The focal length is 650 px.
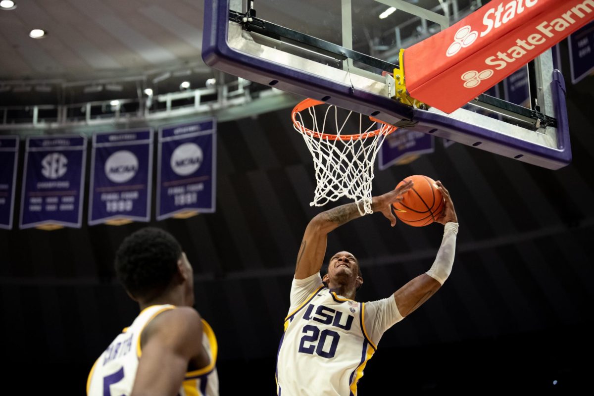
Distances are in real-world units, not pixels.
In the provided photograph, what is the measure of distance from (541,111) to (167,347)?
10.9 feet

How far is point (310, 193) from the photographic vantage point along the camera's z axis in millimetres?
12680

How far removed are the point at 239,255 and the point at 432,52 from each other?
33.2 ft

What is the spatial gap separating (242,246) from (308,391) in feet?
30.8

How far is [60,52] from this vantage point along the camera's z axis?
1122 centimetres

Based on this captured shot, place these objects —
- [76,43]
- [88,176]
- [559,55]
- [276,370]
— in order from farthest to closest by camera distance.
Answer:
1. [88,176]
2. [76,43]
3. [559,55]
4. [276,370]

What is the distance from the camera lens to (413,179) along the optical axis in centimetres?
473

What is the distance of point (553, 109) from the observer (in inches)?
175

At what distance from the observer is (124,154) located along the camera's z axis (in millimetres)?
10930

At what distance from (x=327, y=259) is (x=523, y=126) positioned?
28.5ft

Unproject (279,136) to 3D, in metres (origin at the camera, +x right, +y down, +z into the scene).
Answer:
(-0.33, -1.15, 12.23)

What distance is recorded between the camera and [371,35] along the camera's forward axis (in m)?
5.21

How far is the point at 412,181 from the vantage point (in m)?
4.66

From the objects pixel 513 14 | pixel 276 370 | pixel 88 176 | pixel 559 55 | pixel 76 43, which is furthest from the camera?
pixel 88 176

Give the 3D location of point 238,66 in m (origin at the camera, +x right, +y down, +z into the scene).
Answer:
(-0.31, -0.70, 3.46)

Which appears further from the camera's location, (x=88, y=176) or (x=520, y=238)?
(x=88, y=176)

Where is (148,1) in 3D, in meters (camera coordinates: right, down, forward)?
(-2.23, -2.95, 9.77)

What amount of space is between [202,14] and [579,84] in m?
5.80

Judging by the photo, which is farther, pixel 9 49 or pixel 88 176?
pixel 88 176

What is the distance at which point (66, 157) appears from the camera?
1108 cm

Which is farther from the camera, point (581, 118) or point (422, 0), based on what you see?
point (581, 118)

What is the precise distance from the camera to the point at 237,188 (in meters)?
13.0

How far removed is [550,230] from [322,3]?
7907 millimetres
